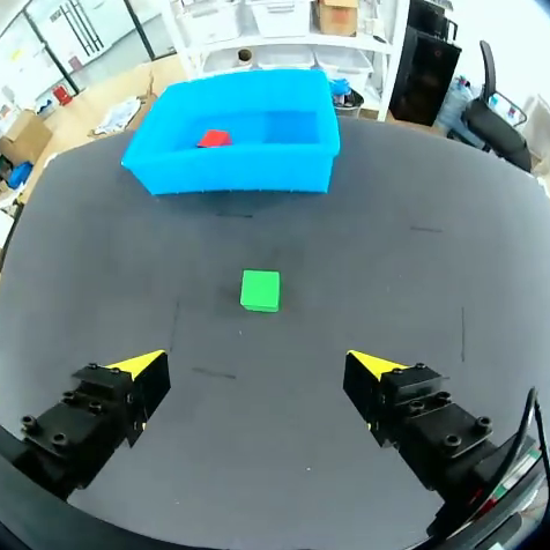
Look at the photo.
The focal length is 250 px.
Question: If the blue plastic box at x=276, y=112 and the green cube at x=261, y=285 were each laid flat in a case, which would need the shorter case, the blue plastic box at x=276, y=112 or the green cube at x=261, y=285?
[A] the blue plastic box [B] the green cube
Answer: B

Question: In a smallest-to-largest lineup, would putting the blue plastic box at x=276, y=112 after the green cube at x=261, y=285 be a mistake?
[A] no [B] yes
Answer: A

